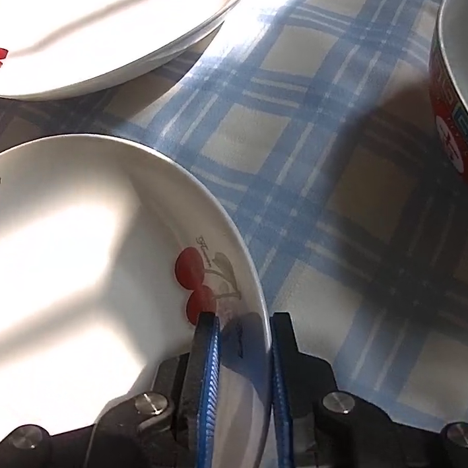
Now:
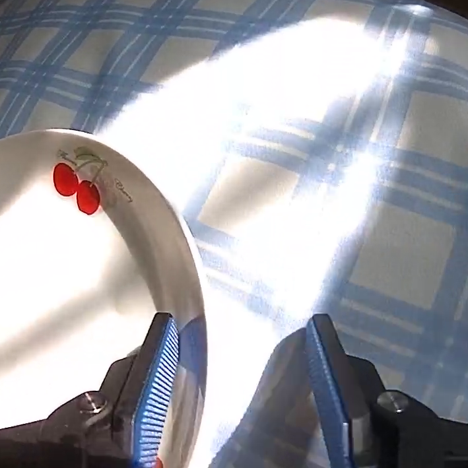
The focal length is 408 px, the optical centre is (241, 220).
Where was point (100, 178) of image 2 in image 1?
out of view
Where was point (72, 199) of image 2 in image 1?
out of view
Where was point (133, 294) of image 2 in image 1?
out of view
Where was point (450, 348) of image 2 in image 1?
out of view
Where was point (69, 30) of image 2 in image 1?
out of view
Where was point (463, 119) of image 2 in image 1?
out of view
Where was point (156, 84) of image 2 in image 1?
out of view
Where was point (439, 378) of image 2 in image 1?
out of view
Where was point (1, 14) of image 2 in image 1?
out of view
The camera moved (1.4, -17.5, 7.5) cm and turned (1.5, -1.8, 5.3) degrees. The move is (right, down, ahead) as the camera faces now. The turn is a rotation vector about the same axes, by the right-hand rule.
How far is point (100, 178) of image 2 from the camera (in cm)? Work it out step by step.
Match in image 1: out of view, so can't triangulate
Depth by eye ~ 15.4 cm
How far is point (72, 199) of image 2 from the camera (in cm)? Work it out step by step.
Match in image 1: out of view, so can't triangulate
Depth by eye ~ 16.4 cm
